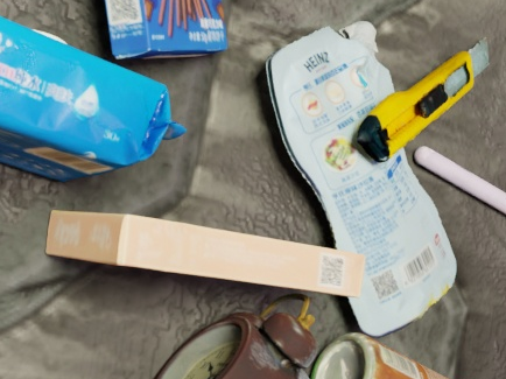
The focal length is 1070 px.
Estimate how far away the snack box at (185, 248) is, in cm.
58.2
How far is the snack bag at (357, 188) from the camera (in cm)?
67.7
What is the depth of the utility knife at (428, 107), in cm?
70.0
